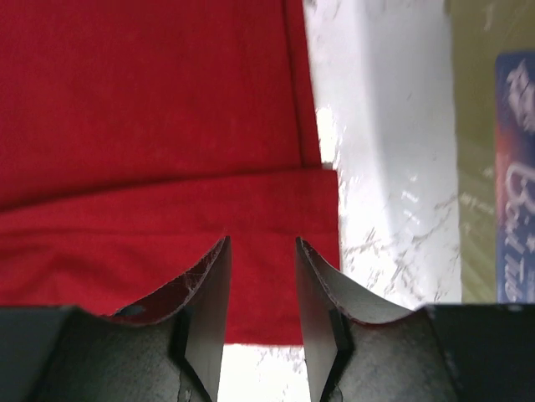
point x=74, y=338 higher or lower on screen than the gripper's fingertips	Lower
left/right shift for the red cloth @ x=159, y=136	Left 6 cm
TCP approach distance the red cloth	7 cm
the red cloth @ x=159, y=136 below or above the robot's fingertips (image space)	Above
